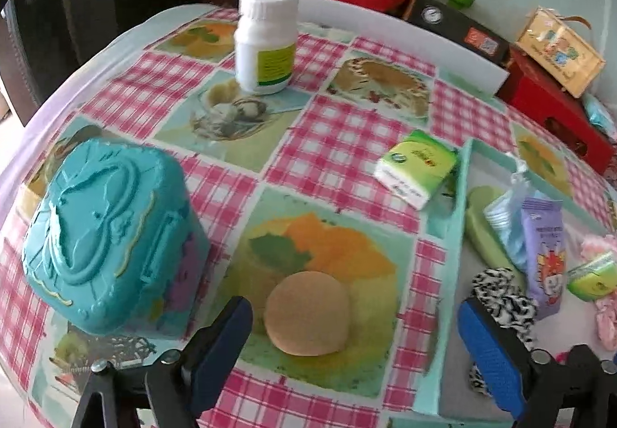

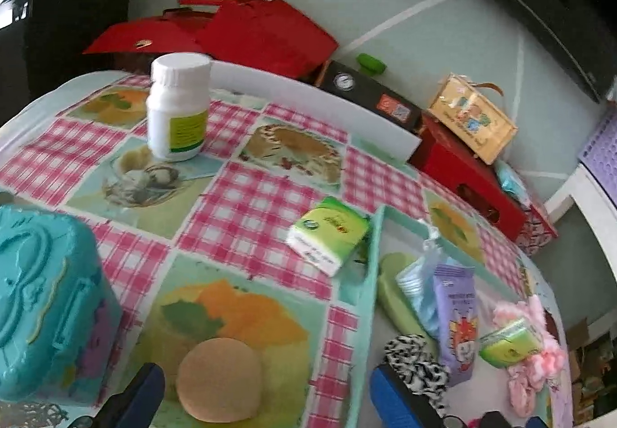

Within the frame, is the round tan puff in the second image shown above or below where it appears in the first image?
Below

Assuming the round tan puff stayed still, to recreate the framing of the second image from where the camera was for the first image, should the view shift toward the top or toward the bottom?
Toward the top

